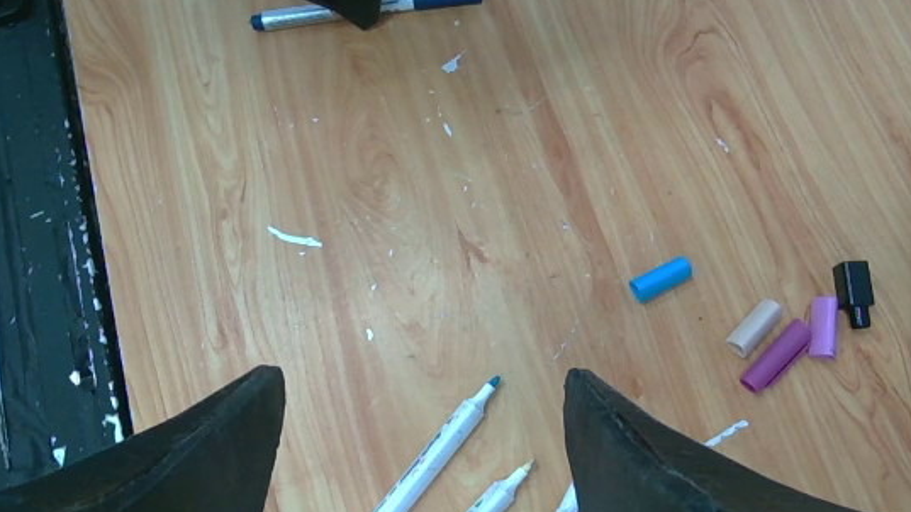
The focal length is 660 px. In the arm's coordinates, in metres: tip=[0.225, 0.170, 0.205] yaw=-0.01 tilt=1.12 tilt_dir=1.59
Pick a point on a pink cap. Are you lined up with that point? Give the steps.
Pink cap: pixel (825, 304)
Where the gripper would land if it went straight down: (459, 432)
Gap right in the image ≈ 0.182 m
Gap up in the image ≈ 0.062 m
Image right, in the arm's axes = (cos(yaw), sin(yaw)) = (cos(-0.01), sin(-0.01)) = (1.000, -0.010)
Image up, in the arm's axes = (-sin(yaw), cos(yaw)) = (0.010, 1.000)
Move = gap right × image right + gap up × image up = 0.182 × (1.000, -0.010) + 0.062 × (0.010, 1.000) = (0.183, 0.060) m
New position = tip + move = (0.225, 0.170) + (0.183, 0.060) = (0.408, 0.230) m
Length of the move = √(0.183² + 0.060²) = 0.193 m
Lined up (within 0.02 m)? 0.193 ≥ 0.02, so no
